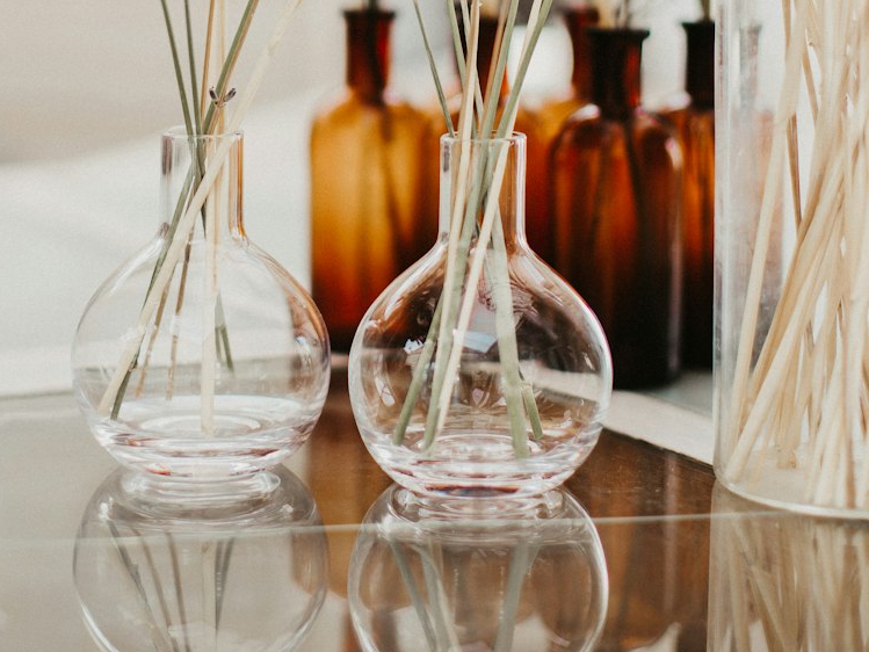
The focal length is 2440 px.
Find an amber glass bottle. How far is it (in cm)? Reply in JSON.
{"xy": [621, 211], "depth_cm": 93.0}
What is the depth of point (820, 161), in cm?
77.2
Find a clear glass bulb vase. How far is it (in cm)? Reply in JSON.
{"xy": [202, 338], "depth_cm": 79.1}
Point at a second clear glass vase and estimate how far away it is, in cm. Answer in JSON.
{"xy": [482, 355], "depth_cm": 76.9}
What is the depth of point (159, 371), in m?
0.797
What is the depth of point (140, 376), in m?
0.798
